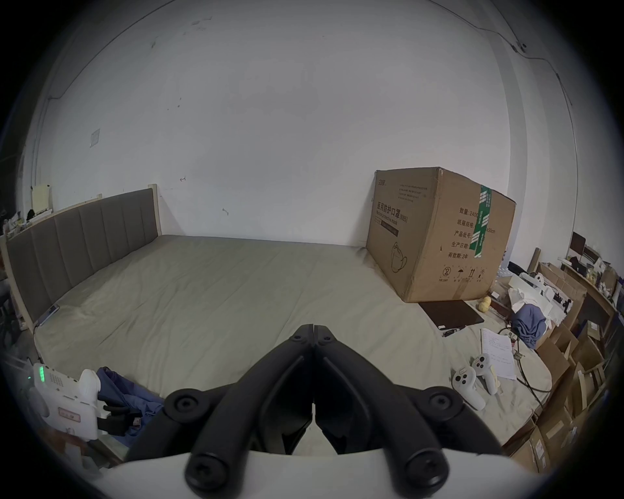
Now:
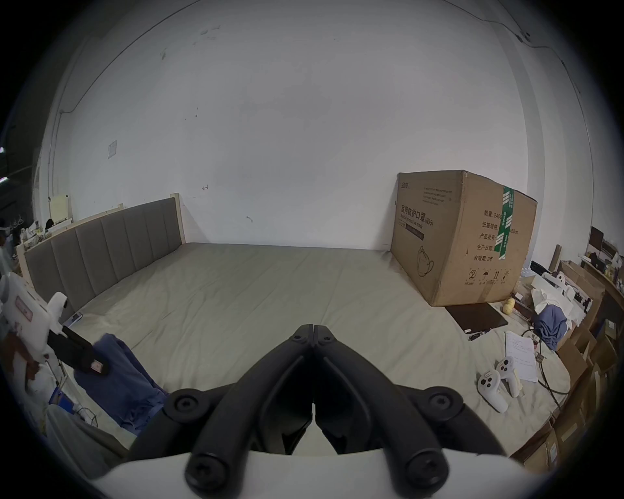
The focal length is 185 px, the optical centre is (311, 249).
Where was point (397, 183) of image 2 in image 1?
[374, 180]
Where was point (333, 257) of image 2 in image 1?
[307, 252]
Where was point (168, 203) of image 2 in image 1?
[146, 194]
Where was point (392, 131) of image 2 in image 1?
[372, 129]
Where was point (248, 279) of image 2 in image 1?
[220, 271]
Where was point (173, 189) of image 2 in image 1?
[151, 180]
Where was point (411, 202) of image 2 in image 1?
[387, 199]
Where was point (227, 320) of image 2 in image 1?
[197, 312]
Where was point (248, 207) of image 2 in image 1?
[225, 199]
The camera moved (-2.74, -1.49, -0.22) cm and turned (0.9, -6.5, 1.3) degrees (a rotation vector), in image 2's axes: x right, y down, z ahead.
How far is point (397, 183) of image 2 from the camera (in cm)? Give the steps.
Same point in image 1: (374, 180)
Lens distortion: too large to triangulate
Estimated depth ~ 101.1 cm
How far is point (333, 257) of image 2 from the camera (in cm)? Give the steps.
Same point in image 1: (307, 252)
Lens distortion: small
Corrected for the turn = (307, 252) rotated by (-0.9, 6.5, -1.3) degrees = (328, 255)
Parallax in x = 328 - 333 = -5 px, too small to triangulate
Estimated depth ~ 101.4 cm
